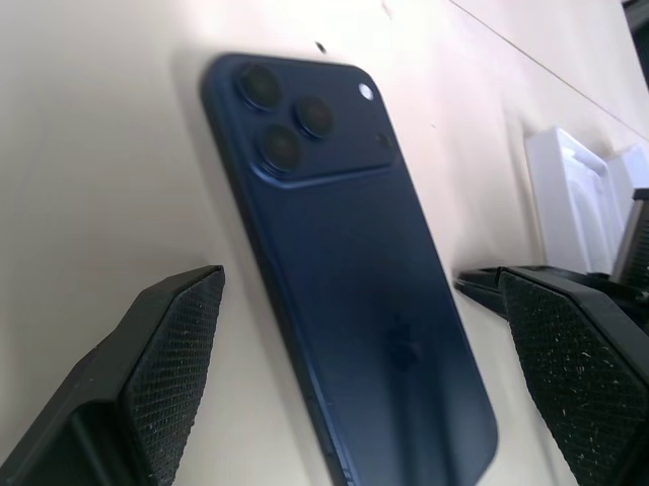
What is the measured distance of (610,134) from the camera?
1.326 ft

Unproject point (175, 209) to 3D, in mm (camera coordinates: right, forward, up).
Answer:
(-39, 103, 9)

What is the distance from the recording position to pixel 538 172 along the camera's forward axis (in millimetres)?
251

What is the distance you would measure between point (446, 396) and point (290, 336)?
0.220 ft

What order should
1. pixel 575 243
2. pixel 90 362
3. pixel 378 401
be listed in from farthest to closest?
pixel 575 243 → pixel 378 401 → pixel 90 362

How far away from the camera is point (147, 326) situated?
0.066 metres

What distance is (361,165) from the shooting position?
5.44 inches

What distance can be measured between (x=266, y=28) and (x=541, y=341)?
0.432 feet

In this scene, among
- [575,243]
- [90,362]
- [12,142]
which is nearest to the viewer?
[90,362]

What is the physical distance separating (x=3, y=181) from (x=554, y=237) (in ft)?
0.849

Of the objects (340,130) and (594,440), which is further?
(340,130)

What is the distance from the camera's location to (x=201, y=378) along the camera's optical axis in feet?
0.279

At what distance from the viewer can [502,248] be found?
0.692 ft

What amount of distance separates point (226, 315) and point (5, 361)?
0.046 meters

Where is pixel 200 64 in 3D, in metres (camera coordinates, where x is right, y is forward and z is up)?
(-0.037, 0.118, 0.054)

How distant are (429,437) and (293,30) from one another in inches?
6.00

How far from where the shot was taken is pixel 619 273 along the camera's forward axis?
0.179 m

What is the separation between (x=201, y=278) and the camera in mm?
86

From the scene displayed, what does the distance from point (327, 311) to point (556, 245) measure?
18.7 cm

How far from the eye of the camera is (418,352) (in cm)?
13.5

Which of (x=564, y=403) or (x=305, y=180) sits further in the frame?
(x=305, y=180)

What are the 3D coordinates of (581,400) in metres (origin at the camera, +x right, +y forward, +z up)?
(0.044, 0.068, -0.027)

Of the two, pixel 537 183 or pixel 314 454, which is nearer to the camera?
pixel 314 454
